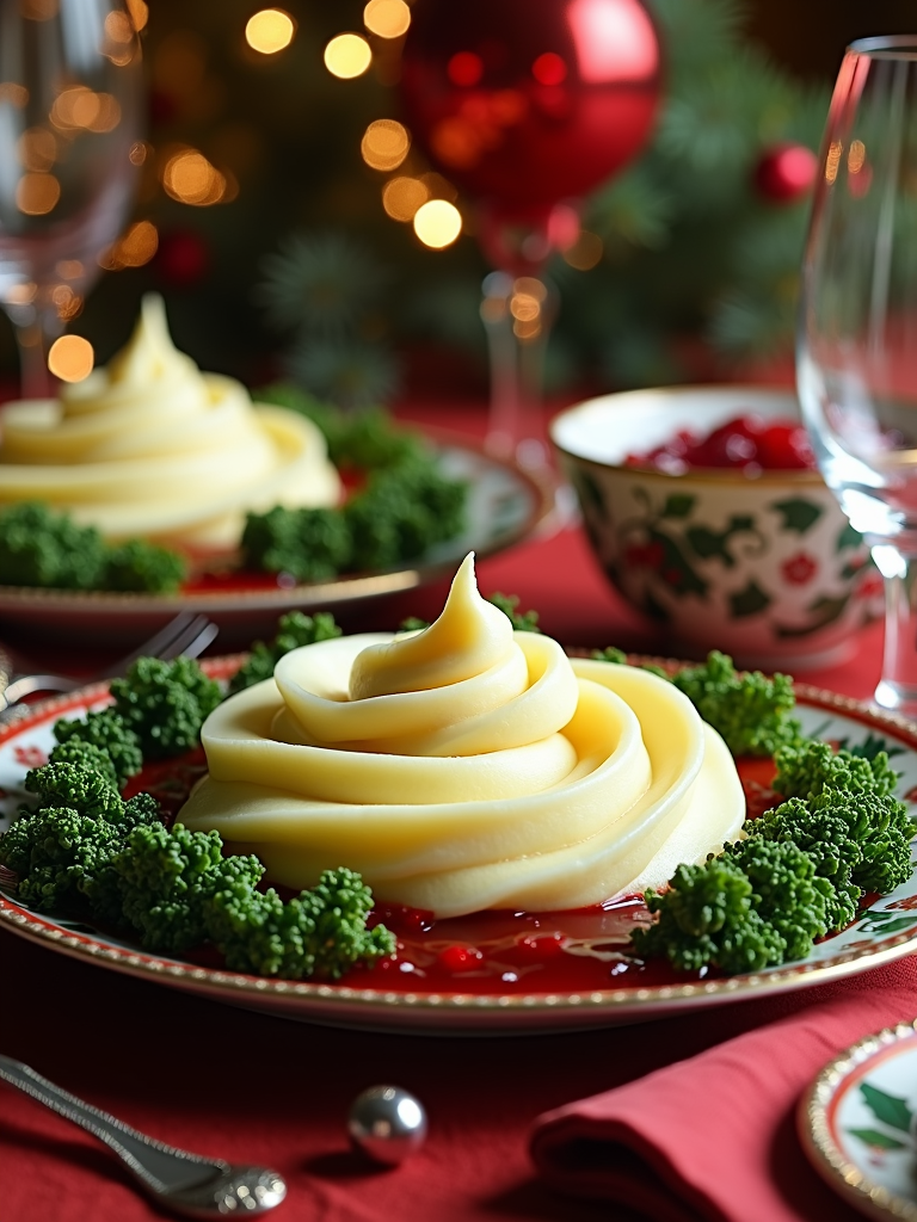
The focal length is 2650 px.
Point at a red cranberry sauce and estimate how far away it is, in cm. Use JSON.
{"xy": [732, 449], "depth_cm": 91.6}
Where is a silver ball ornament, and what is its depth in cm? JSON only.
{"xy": [387, 1123], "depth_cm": 60.1}
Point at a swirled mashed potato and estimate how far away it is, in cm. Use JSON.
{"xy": [467, 766], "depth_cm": 66.3}
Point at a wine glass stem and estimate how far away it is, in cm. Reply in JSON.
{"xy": [517, 365], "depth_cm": 128.9}
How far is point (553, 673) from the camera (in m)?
0.689
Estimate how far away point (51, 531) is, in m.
0.936
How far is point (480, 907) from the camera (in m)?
0.647
